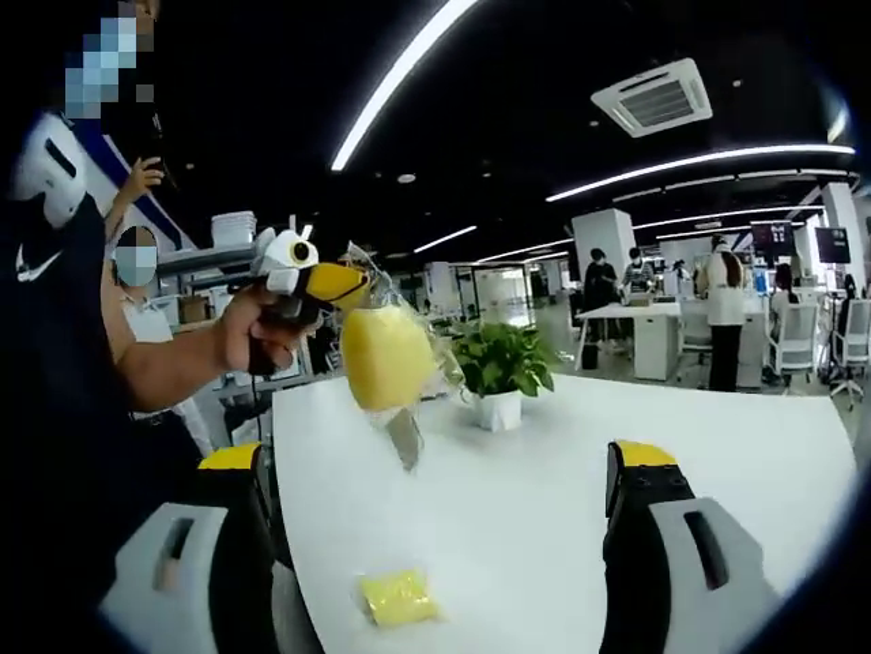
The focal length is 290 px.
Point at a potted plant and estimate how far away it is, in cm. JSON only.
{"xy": [506, 360], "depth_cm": 75.7}
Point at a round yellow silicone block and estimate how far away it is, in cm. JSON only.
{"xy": [388, 357], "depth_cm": 17.8}
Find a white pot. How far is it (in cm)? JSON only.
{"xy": [497, 412], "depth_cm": 78.7}
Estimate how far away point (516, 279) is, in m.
5.64
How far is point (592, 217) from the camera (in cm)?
499.0
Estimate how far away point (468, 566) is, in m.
0.33
